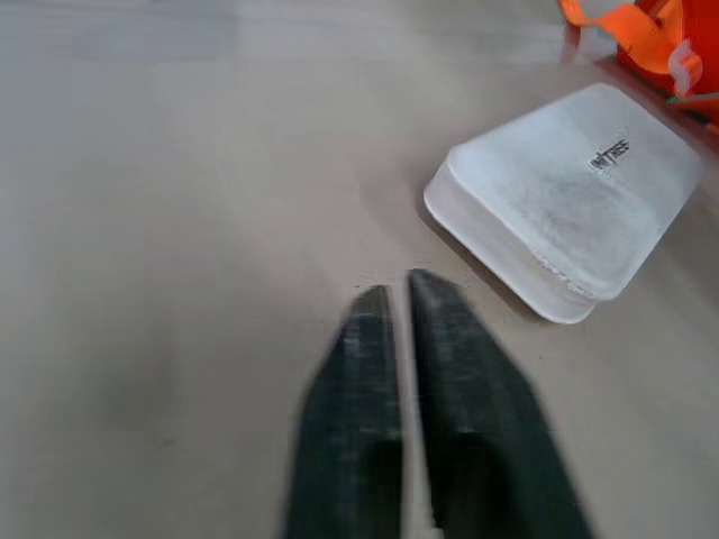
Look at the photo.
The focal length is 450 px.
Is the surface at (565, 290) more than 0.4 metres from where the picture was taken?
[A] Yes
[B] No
B
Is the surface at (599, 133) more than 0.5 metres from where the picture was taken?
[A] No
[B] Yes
A
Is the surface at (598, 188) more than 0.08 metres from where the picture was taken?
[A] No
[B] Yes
B
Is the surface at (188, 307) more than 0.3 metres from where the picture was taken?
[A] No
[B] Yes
A
